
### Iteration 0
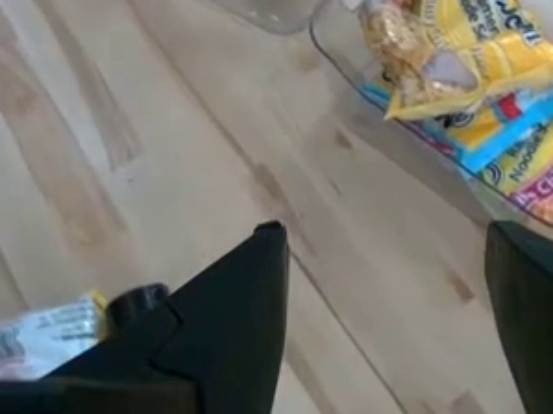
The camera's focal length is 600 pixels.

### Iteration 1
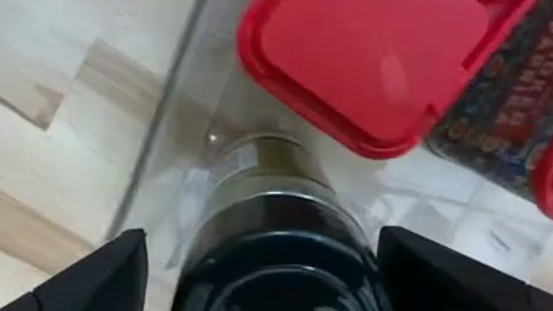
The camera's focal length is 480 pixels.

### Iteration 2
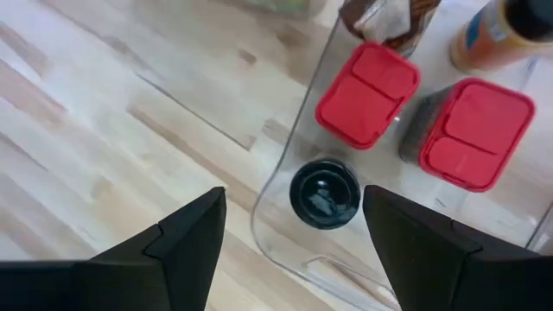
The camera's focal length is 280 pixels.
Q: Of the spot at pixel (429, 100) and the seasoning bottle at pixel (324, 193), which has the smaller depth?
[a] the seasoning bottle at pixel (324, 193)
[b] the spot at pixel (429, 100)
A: a
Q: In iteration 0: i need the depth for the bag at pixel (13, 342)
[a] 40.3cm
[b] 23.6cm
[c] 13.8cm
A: a
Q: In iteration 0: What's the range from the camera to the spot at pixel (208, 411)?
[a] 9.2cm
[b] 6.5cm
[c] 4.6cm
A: b
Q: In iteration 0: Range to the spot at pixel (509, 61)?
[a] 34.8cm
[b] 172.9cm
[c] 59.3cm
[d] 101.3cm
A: a
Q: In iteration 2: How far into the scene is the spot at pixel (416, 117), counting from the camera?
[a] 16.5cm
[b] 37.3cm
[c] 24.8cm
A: c
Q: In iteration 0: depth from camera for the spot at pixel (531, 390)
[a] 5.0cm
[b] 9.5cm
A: b
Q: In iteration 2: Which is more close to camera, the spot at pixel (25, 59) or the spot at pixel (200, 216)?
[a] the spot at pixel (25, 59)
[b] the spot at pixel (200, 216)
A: b
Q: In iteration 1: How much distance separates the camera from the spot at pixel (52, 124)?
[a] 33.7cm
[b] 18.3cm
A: b
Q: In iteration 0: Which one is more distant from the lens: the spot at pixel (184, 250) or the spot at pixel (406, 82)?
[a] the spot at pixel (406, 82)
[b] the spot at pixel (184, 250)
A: b
